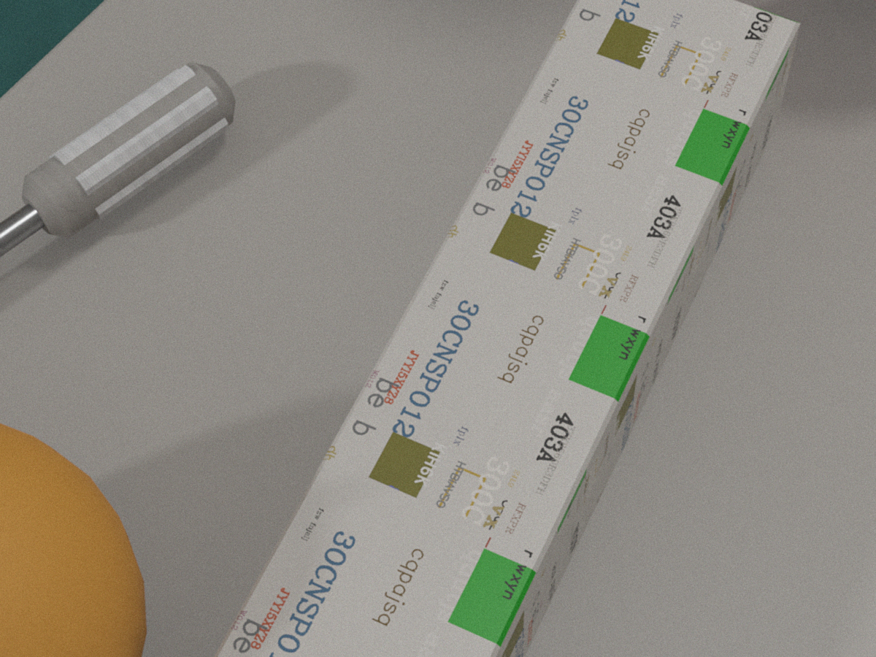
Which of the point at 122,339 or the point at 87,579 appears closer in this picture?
the point at 87,579

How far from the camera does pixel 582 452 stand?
0.338 m

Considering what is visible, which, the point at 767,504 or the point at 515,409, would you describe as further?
the point at 767,504

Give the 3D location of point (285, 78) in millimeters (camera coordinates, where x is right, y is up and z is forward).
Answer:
(-35, 57, 426)

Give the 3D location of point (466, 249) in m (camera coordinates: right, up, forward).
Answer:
(0.005, 0.015, 0.359)

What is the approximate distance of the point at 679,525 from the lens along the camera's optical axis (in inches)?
14.64

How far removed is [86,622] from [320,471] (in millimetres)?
52

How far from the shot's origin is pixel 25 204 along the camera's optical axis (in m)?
0.403

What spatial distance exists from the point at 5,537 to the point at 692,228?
14.2cm

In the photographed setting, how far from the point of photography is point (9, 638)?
0.982 feet

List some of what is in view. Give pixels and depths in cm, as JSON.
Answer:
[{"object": "screwdriver", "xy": [122, 155], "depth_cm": 39.8}]

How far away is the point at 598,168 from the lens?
36.7cm

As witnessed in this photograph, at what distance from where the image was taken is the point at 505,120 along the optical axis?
0.419 meters

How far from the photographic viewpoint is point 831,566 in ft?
1.204

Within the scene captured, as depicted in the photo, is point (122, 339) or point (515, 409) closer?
point (515, 409)

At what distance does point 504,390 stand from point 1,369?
4.50 inches

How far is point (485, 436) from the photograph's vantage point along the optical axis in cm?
34.0

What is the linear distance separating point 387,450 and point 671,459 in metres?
0.069
